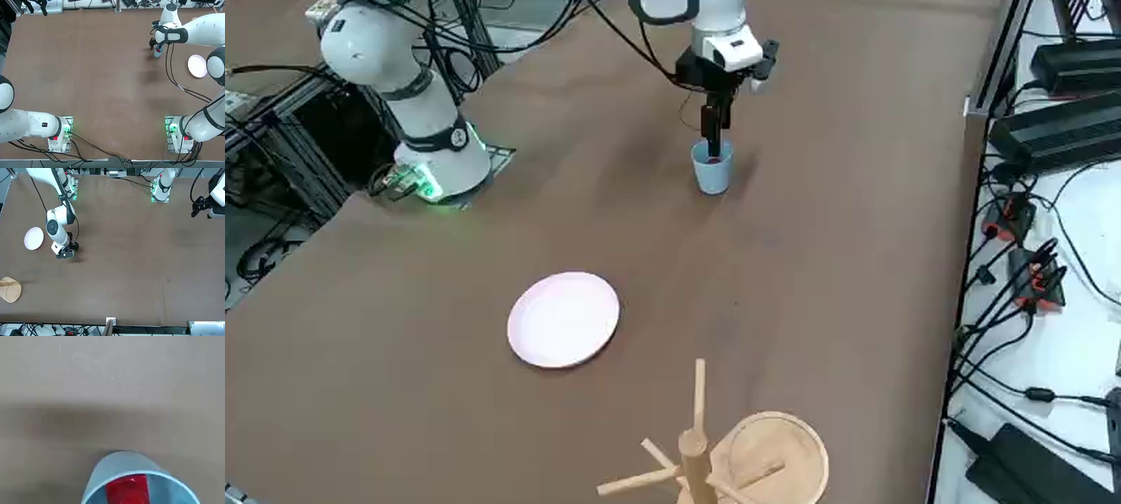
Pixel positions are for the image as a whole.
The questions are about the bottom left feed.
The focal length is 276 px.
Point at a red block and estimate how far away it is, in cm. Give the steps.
Position in the image: (125, 497)
Endpoints: (108, 503), (148, 497)
Span in pixels = sqrt((148 - 108)**2 + (503 - 497)**2) = 40 px
True span ~ 2.8 cm
Distance = focal length * true span / span in pixels = 276 * 2.8 / 40 = 19.3 cm
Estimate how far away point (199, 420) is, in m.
0.229
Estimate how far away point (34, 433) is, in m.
0.228
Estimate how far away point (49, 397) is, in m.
0.223
